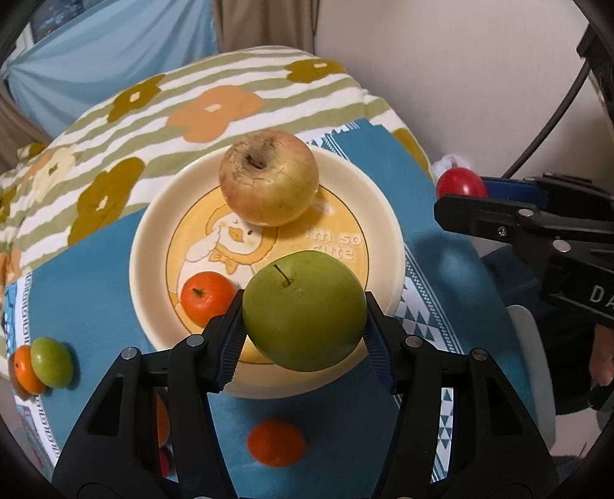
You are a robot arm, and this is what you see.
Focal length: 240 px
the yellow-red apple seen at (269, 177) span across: 6.5 centimetres
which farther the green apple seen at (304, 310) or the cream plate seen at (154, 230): the cream plate
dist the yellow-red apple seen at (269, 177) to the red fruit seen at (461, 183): 10.7 centimetres
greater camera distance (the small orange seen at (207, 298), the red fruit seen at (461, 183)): the small orange
